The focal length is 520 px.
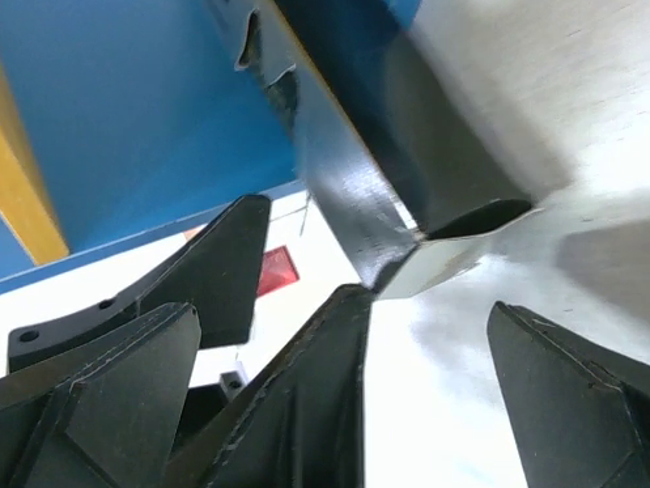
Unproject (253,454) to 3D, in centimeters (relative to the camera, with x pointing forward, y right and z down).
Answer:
(15.5, -2.1, 6.3)

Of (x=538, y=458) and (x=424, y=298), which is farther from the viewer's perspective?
(x=424, y=298)

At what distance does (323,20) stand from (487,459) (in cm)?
20.1

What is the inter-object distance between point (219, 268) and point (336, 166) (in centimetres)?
9.4

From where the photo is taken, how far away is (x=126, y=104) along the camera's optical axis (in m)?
0.242

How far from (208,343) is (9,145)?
122mm

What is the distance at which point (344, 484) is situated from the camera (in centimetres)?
17.1

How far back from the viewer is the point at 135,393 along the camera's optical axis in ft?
0.362

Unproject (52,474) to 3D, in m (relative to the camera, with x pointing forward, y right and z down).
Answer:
(0.081, -0.042, 0.036)

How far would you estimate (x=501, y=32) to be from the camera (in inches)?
5.69

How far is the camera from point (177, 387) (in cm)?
13.6

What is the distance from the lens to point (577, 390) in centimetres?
9.4

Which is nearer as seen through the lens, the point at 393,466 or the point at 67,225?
the point at 67,225

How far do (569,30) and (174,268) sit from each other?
166mm

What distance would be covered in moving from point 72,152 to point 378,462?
290 millimetres

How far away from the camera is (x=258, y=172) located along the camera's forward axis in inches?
9.44

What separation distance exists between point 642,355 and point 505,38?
0.097 m

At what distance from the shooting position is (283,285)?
391mm

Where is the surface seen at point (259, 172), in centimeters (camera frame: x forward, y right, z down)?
(24.0, -3.0, -3.3)

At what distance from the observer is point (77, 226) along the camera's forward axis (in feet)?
0.695

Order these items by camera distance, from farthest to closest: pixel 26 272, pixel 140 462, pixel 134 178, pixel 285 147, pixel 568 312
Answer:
1. pixel 285 147
2. pixel 134 178
3. pixel 26 272
4. pixel 568 312
5. pixel 140 462

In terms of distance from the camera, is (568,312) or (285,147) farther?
(285,147)

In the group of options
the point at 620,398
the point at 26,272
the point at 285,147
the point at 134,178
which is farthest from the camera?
the point at 285,147
